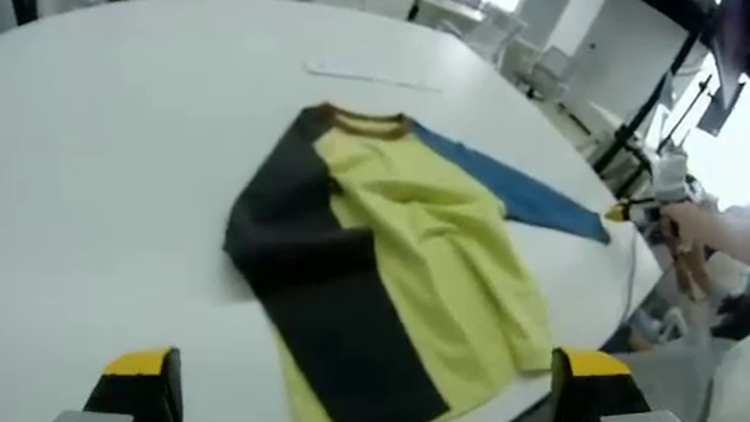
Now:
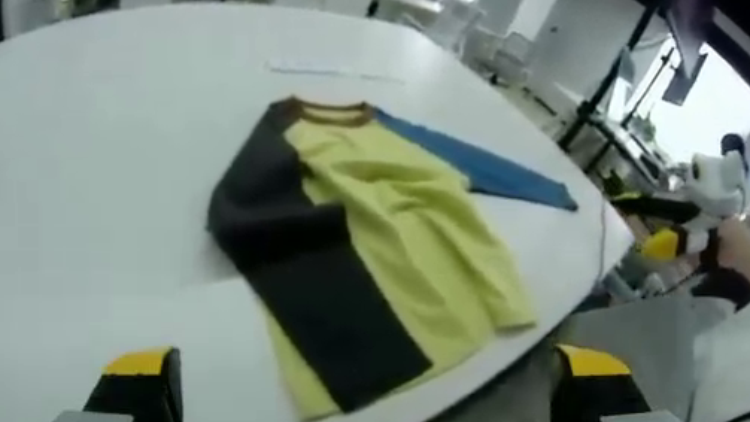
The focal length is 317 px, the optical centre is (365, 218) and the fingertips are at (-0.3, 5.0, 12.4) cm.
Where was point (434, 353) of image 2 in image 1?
[452, 396]
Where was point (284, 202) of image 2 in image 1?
[309, 222]
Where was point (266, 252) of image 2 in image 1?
[285, 277]
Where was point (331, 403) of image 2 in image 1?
out of view
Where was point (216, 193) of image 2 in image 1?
[237, 206]
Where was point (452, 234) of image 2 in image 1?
[483, 266]
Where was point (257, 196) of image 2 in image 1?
[280, 212]
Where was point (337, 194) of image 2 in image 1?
[367, 216]
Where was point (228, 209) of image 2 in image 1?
[249, 226]
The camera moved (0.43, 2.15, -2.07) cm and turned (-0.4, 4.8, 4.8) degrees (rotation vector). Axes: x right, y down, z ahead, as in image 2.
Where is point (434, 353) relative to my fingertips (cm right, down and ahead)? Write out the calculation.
In image 1: (452, 396)
Lens distortion: too large to triangulate
Estimated depth ≈ 25.1 cm
Right of the camera ≈ 5.9 cm
Down from the camera ≈ 11.6 cm
From the fingertips = (right, down, depth) - fingertips = (5.9, 11.6, 25.1) - (-0.3, 5.0, 12.4) = (6.2, 6.6, 12.7) cm
Would closing now pinch that exact spot? no
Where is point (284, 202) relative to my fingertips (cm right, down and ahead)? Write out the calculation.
In image 1: (309, 222)
Lens distortion: small
Without the rotation = (309, 222) rotated by (0.4, -4.8, -4.8) degrees = (282, 226)
Disparity in y = 226 - 202 = 24 px
Pixels from centre = 226 - 218 = 8 px
Depth = (focal length × move down - pixels from centre × move ahead) / disparity = (317 × 2.15 - 8 × (-2.07)) / 24 = (681.55 - (-16.56)) / 24 = 698.11 / 24 = 29.1 cm
Right of the camera ≈ -7.6 cm
Down from the camera ≈ -1.5 cm
From the fingertips = (right, down, depth) - fingertips = (-7.6, -1.5, 29.1) - (-0.3, 5.0, 12.4) = (-7.3, -6.5, 16.7) cm
Would closing now pinch that exact spot? no
